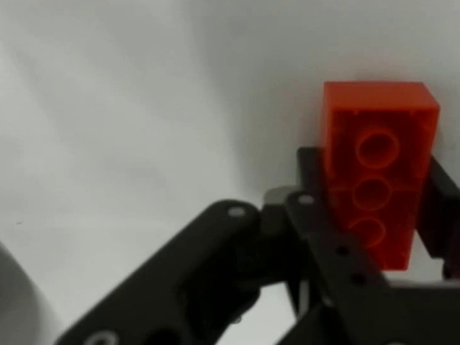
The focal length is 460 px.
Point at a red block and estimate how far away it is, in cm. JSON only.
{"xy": [380, 113], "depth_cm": 13.5}
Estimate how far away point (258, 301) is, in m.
0.21
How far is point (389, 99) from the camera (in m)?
0.14
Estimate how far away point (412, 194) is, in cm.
14.6
